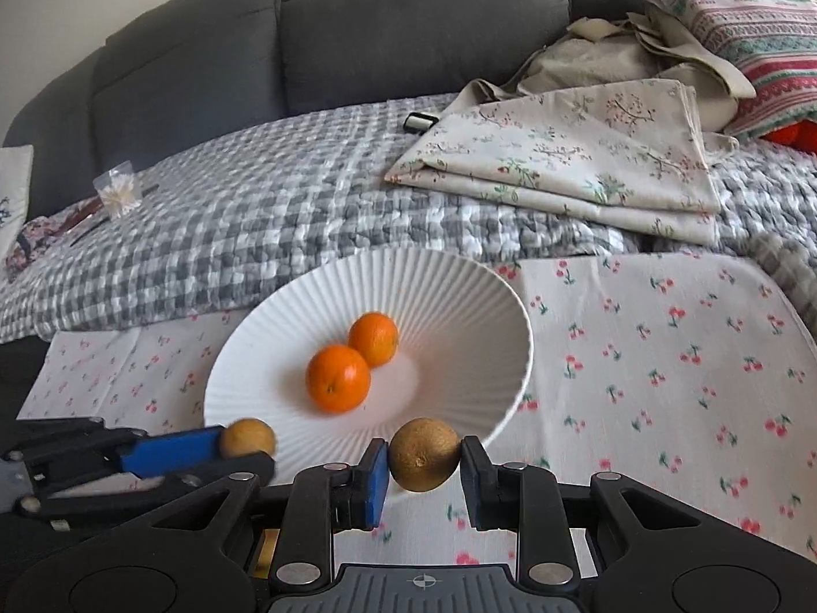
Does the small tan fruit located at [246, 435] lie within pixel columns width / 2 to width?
no
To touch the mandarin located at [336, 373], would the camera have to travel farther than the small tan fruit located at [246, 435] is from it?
yes
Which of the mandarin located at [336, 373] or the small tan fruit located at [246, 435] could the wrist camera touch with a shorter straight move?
the small tan fruit
